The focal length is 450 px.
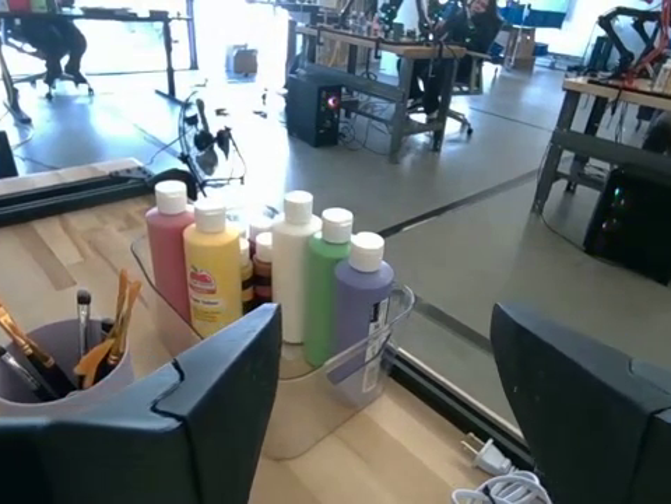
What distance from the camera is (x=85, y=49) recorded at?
411.2 centimetres

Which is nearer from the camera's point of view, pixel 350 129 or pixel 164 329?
pixel 164 329

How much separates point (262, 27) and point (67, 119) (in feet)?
7.588

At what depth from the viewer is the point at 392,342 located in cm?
39.9

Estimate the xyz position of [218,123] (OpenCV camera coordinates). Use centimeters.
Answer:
(-71.3, -78.6, 281.6)

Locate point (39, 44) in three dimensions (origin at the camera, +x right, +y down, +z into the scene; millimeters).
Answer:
(-2511, -1766, 3923)

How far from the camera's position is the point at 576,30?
4527 mm

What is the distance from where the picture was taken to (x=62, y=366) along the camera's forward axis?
1.037 ft

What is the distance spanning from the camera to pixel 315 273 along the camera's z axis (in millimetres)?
415

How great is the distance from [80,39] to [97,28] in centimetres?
31.0

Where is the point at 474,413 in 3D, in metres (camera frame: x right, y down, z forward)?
(0.129, 0.150, 0.416)

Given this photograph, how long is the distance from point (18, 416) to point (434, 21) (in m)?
3.660

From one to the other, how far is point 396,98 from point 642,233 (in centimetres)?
184.8

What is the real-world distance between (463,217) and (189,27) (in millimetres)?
3596

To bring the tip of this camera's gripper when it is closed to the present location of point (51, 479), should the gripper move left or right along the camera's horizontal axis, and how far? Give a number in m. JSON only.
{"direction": "left", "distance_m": 0.038}

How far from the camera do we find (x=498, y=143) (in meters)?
4.125

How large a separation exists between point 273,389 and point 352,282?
268 millimetres

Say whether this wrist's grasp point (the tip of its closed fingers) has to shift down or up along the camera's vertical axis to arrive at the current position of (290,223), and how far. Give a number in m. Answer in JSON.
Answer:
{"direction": "up", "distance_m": 0.045}

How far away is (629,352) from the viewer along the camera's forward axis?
1813mm

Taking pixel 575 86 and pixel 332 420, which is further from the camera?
pixel 575 86

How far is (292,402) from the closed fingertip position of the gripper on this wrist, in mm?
247

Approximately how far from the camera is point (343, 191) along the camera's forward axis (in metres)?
2.976

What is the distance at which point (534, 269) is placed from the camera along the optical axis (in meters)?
2.323

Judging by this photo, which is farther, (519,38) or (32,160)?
(519,38)

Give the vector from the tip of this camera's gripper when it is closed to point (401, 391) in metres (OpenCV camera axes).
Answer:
(0.052, 0.121, 0.342)

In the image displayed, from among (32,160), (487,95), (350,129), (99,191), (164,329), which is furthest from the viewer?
(487,95)

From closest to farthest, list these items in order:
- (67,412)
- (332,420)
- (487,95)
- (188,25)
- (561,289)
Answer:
(67,412) → (332,420) → (561,289) → (188,25) → (487,95)
